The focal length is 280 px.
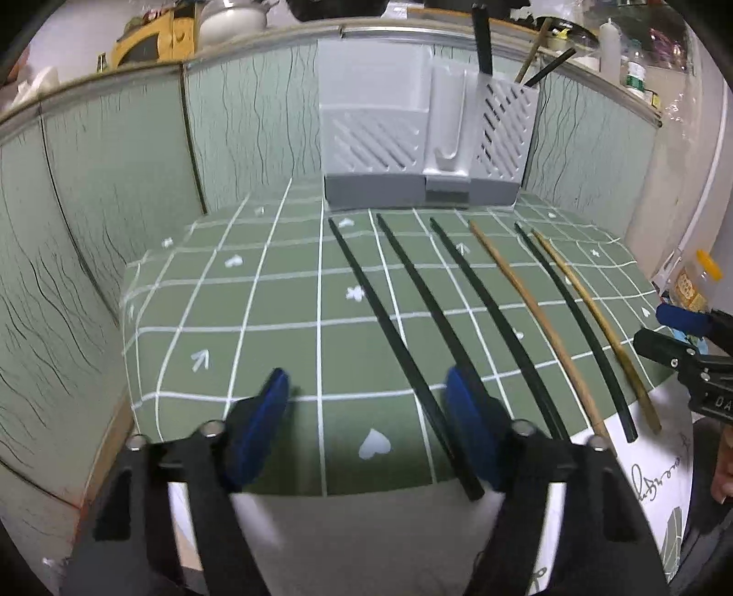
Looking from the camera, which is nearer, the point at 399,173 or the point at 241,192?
the point at 399,173

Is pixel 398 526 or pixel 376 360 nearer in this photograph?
pixel 398 526

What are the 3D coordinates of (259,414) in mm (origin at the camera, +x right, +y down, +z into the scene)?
(-36, 37, 84)

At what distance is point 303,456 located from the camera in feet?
0.362

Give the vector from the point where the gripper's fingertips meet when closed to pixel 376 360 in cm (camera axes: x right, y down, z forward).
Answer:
(0.6, -0.4, 2.0)

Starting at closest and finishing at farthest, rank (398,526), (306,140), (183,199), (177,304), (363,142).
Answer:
(398,526), (177,304), (363,142), (306,140), (183,199)

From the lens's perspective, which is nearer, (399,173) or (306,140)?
(399,173)

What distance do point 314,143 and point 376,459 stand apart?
2.223 feet

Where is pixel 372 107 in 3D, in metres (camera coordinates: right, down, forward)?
(0.006, -0.180, 0.212)

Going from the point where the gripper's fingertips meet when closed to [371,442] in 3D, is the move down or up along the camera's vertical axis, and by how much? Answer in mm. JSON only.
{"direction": "down", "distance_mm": 28}

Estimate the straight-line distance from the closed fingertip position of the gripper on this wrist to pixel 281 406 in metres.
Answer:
0.043

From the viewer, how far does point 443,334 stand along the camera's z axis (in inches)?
6.41

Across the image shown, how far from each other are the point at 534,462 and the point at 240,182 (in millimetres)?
830

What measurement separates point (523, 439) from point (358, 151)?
25.9 cm

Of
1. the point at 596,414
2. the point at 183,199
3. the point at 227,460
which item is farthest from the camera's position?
the point at 183,199

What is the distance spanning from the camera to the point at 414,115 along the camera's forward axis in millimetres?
222

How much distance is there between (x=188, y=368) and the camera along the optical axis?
138 mm

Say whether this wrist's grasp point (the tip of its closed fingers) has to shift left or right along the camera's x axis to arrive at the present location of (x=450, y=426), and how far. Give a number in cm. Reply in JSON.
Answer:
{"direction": "right", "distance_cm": 4.1}

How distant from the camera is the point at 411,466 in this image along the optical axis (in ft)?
0.358

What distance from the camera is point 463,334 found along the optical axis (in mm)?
163

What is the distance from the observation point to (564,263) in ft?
0.740

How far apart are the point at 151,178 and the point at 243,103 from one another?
29.6 centimetres

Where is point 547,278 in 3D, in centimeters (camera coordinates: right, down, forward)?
(15.7, -2.2, 20.7)

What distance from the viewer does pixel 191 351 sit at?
147mm

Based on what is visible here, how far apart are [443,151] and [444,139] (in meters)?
0.014

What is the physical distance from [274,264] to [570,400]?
8.94 inches

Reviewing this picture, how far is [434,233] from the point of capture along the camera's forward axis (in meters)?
0.251
